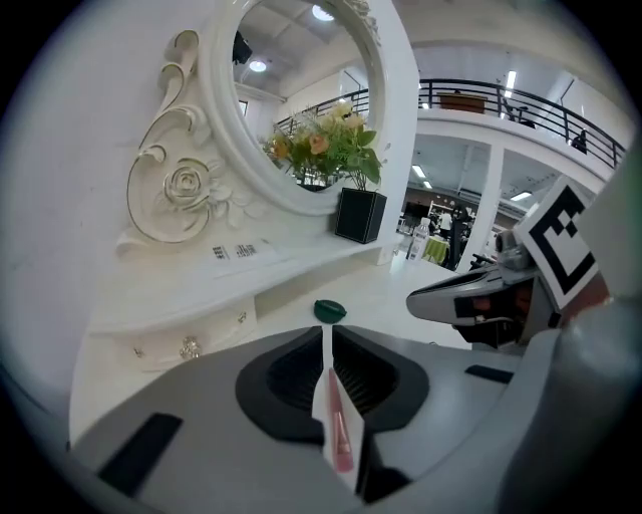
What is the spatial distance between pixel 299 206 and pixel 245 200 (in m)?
0.107

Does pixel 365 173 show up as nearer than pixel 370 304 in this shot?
Yes

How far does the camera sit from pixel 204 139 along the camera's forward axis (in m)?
0.141

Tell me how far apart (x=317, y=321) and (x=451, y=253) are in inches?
59.67

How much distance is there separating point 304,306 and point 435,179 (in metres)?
4.814

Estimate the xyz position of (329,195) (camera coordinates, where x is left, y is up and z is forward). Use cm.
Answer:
(-1.6, 14.1, 34.1)

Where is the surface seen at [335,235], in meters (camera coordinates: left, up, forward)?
(-0.033, 0.051, 0.383)

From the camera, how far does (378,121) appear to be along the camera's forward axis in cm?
38.1

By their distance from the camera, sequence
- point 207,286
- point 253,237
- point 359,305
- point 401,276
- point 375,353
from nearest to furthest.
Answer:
point 375,353 → point 207,286 → point 253,237 → point 359,305 → point 401,276

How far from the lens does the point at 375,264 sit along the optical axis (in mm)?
466

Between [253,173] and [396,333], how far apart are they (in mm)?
345

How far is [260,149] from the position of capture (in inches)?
7.69

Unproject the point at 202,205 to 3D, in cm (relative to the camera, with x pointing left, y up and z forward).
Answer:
(16.8, 7.0, 17.4)

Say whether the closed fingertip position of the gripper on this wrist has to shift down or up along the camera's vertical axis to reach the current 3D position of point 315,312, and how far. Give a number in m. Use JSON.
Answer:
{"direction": "down", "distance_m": 0.042}

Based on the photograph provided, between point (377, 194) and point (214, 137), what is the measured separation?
1.008 feet

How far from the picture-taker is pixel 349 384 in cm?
8.2

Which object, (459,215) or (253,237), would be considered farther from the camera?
(459,215)

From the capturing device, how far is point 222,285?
0.136 m

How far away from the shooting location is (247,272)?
164mm

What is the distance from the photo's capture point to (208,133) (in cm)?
14.0

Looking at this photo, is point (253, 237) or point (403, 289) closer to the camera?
point (253, 237)

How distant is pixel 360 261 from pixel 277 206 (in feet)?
1.043

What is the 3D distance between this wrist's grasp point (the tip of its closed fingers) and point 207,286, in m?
0.126

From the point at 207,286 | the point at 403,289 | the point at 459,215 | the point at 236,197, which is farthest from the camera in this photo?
the point at 459,215

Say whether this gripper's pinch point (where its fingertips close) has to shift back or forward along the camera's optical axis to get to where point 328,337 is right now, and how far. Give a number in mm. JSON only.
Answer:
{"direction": "forward", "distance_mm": 92}

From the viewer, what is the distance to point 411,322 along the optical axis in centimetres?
24.7

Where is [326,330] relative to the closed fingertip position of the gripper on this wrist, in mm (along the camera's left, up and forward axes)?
(2, -61, 106)
